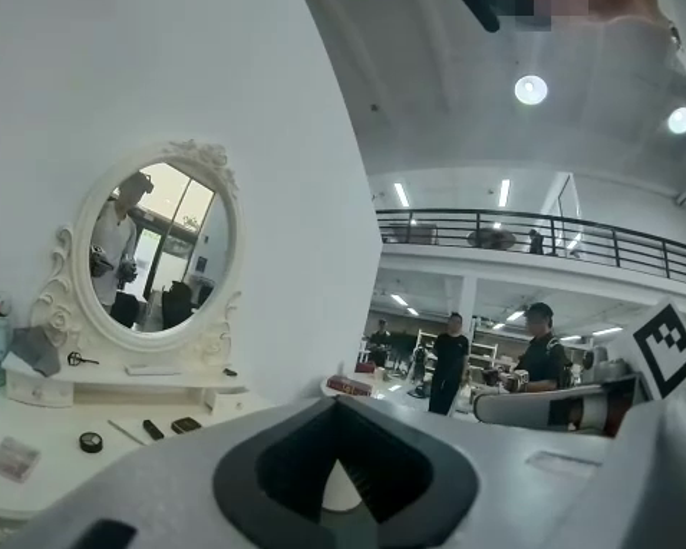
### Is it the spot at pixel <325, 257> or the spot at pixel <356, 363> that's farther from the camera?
spot at pixel <356, 363>

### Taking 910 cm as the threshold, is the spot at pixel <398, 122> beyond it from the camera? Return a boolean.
false

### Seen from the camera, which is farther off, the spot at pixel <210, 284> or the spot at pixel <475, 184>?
spot at pixel <475, 184>

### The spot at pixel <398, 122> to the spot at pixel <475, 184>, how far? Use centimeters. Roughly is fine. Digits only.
216

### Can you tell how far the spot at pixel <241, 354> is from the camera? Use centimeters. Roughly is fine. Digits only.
83

